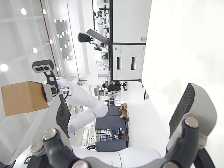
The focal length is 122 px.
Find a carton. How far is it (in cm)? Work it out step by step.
Position in the image: (21, 98)
Opposite edges: (20, 82), (27, 113)
Size in the image = sqrt((27 - 20)**2 + (113 - 82)**2) = 32 px
Real size ~ 8.3 cm
Depth = focal length * real size / size in the image = 122 * 8.3 / 32 = 31.6 cm
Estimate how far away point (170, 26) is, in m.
0.465
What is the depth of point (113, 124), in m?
5.795
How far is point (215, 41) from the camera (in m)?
0.273
